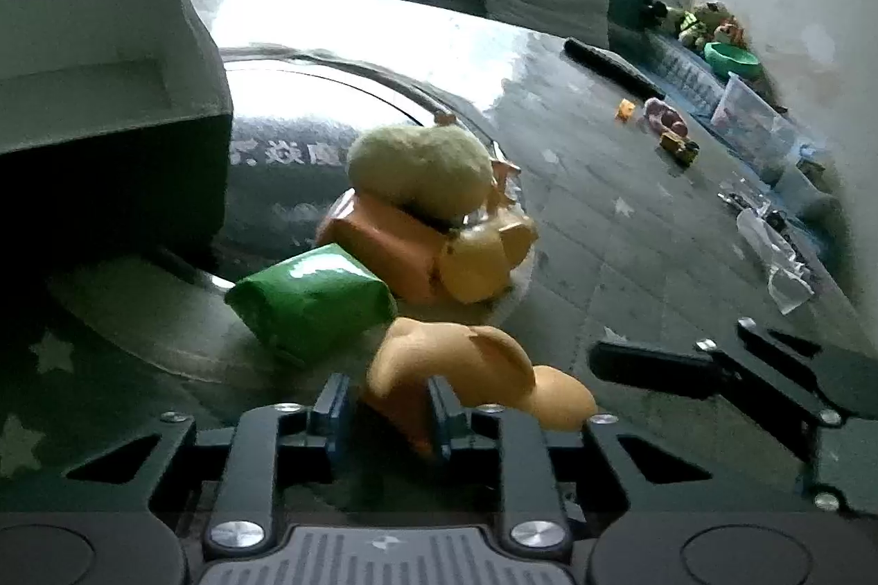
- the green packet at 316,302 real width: 5.4 centimetres
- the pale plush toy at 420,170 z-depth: 26.8 centimetres
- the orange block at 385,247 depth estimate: 24.5 centimetres
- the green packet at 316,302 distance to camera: 19.6 centimetres
